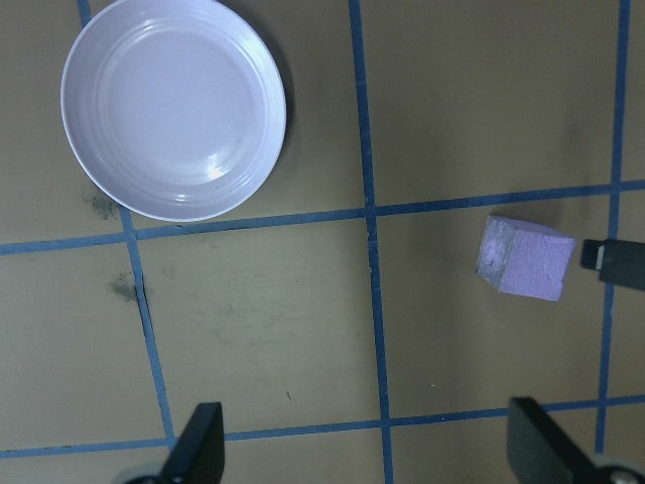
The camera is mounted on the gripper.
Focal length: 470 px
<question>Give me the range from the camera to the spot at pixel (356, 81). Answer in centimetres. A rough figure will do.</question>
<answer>43 centimetres</answer>
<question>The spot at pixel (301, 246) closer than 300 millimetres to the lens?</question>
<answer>nope</answer>
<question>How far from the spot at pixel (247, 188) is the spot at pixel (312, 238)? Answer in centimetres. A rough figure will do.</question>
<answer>8 centimetres</answer>
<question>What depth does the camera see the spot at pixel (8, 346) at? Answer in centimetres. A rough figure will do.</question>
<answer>50 centimetres</answer>
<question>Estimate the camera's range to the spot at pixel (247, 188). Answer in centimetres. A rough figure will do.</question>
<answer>44 centimetres</answer>
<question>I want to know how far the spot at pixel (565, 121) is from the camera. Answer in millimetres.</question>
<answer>442 millimetres</answer>
